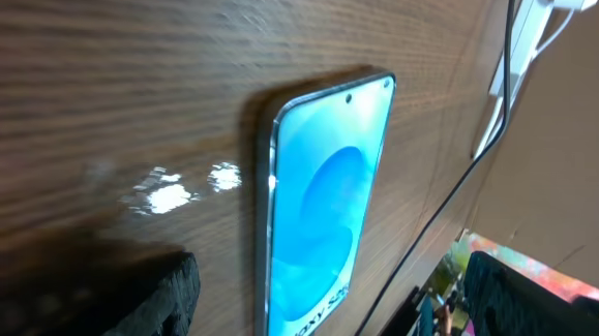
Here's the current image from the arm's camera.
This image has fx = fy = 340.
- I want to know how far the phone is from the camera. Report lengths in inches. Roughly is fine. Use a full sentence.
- The distance from the camera to the phone is 4in.
